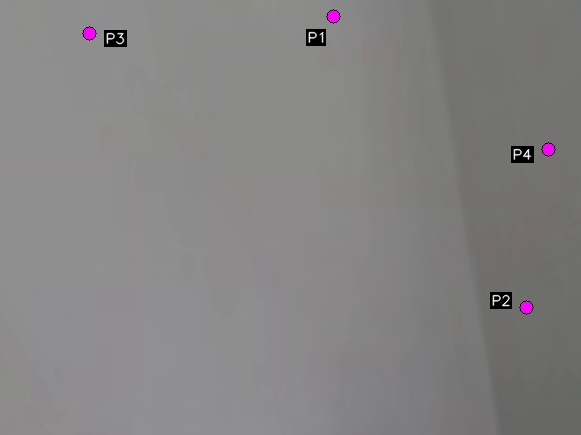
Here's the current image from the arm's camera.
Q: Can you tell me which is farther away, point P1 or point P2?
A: point P2
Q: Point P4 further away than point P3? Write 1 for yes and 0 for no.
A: 1
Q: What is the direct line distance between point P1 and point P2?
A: about 13.4 inches
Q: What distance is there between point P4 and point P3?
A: about 19.8 inches
